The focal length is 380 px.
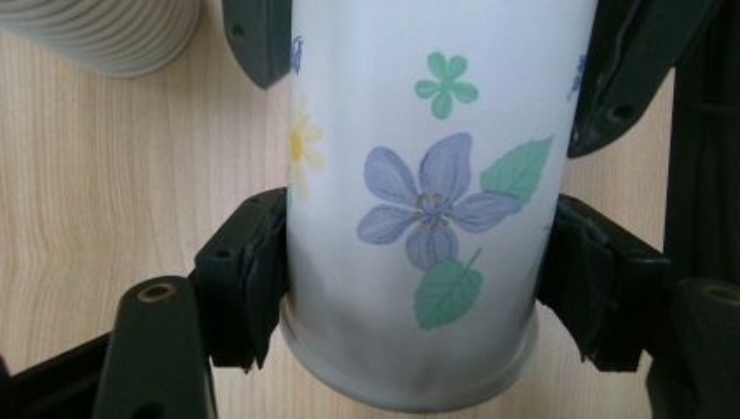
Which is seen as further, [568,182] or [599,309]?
[568,182]

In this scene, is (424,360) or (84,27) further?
(84,27)

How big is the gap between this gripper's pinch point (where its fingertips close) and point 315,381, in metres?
0.113

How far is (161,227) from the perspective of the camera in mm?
182

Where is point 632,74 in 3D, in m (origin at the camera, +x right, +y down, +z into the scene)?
(0.048, -0.025, 0.069)

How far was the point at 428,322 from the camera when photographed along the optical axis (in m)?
0.070

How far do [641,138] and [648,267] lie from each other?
0.158 meters

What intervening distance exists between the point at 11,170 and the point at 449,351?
0.220m

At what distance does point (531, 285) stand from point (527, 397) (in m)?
0.147

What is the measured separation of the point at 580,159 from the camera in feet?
0.617

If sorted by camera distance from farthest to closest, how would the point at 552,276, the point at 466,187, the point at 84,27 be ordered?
the point at 84,27 > the point at 552,276 > the point at 466,187

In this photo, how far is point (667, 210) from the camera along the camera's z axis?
0.656 ft

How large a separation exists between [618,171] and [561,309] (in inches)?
5.42

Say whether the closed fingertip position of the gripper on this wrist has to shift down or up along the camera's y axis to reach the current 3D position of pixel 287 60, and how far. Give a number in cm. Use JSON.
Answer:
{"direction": "up", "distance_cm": 4.3}

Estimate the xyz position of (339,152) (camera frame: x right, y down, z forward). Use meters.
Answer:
(-0.005, -0.010, 0.064)

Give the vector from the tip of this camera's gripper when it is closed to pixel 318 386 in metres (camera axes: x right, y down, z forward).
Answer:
(-0.035, 0.080, 0.074)

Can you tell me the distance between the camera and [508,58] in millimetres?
55

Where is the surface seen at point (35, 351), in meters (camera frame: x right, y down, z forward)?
(-0.162, 0.069, 0.183)

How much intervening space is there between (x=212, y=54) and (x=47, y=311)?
147mm

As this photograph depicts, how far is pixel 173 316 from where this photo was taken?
0.197 feet

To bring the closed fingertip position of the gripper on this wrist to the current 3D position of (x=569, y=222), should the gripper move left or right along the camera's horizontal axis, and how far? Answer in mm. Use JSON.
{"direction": "right", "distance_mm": 34}

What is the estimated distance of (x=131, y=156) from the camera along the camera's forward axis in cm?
18.1

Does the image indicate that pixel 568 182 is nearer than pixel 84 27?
No

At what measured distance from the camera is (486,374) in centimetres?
7.6

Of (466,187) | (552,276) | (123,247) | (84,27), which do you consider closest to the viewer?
(466,187)

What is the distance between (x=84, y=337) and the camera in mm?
183

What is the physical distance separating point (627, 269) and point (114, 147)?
20.7cm
